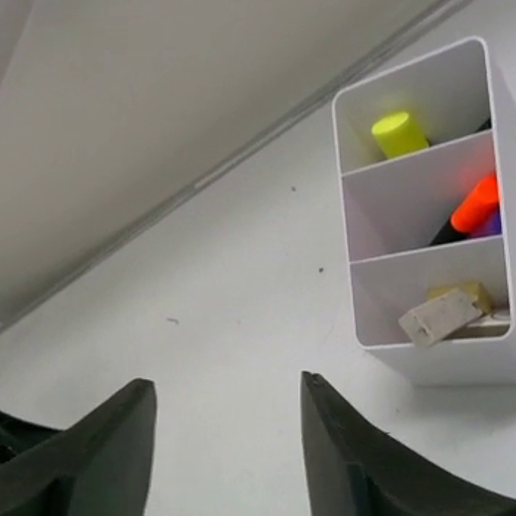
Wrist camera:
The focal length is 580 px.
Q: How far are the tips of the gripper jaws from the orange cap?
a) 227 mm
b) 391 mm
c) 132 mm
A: a
